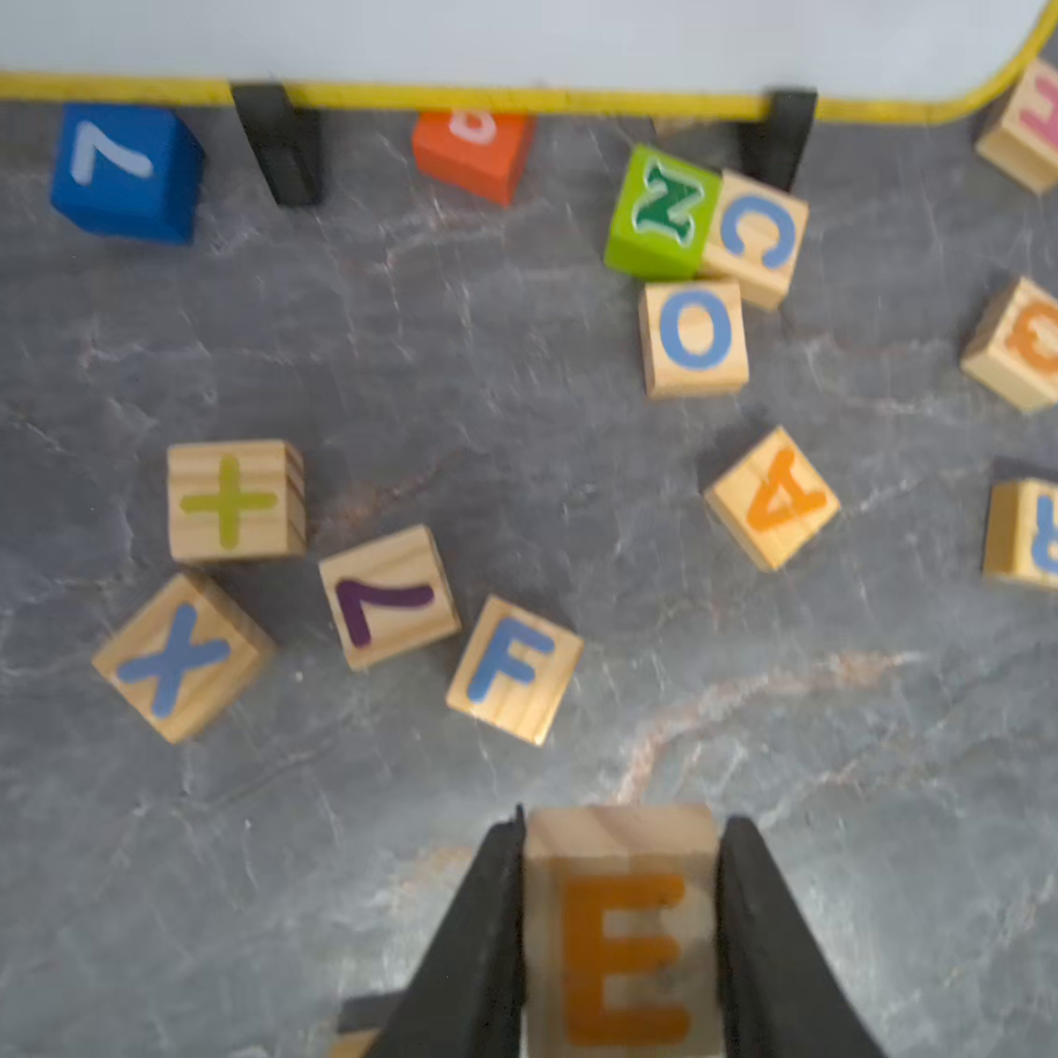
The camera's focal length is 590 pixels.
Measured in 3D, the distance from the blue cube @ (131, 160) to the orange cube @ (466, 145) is 9.2 centimeters.
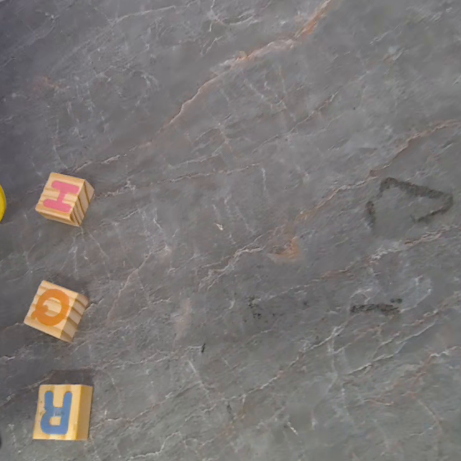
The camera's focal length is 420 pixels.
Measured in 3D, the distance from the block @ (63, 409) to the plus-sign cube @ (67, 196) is 13.6 centimeters.
